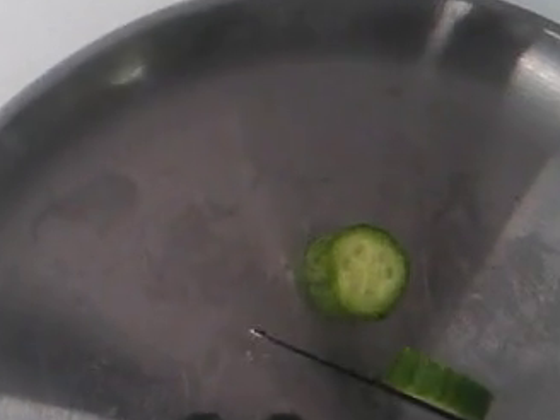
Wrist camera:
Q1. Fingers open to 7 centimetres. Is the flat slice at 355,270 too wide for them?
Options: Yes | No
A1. No

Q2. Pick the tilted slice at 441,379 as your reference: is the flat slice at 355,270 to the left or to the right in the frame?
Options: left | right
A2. left

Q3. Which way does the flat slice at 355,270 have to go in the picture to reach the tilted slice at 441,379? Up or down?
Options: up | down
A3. down

